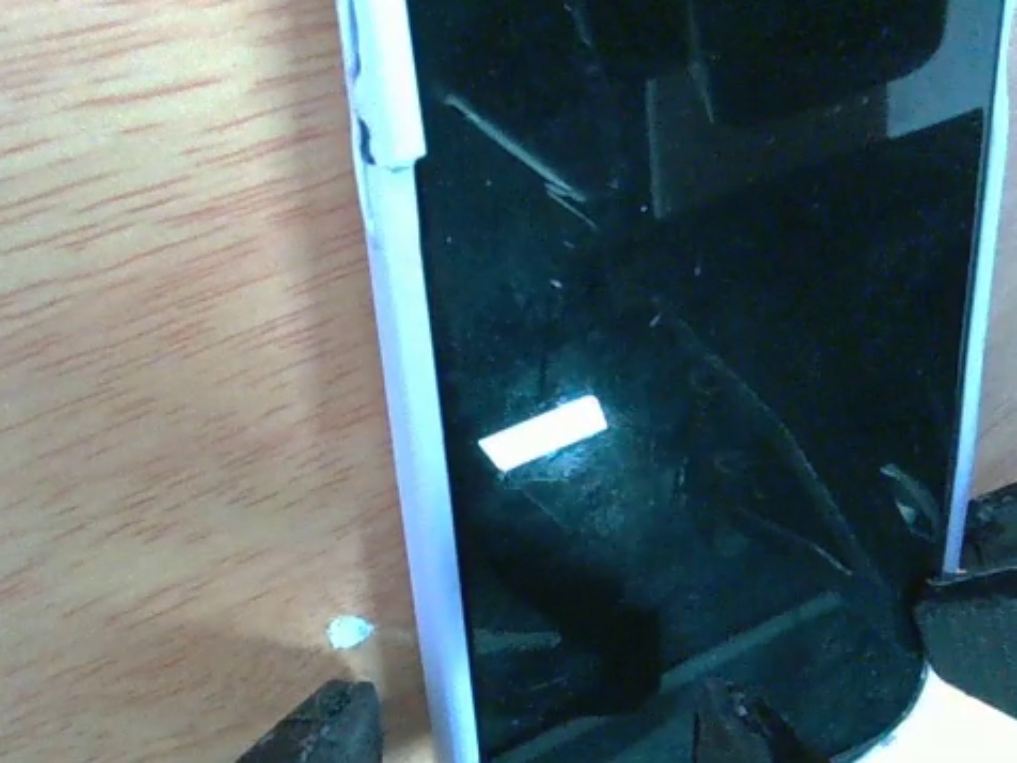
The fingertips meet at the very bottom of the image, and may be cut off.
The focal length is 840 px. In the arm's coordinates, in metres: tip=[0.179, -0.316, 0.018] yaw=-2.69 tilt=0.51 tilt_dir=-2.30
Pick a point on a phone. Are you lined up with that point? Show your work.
Phone: at (678, 165)
Spot straight below the gripper: (537, 728)
Error right in the image ≈ 0.014 m
Error up in the image ≈ 0.062 m
Image right, in the arm's axes = (cos(yaw), sin(yaw)) = (cos(-2.69), sin(-2.69)) = (-0.900, -0.436)
Image up, in the arm's axes = (-sin(yaw), cos(yaw)) = (0.436, -0.900)
Move = error right · image right + error up · image up = 0.014 · (-0.900, -0.436) + 0.062 · (0.436, -0.900) = (0.014, -0.062) m
Goal = tip + move = (0.179, -0.316) + (0.014, -0.062) = (0.193, -0.378) m
Distance to move = √(0.014² + (-0.062)²) = 0.064 m
Lined up (within 0.02 m)? 0.064 ≥ 0.02, so no
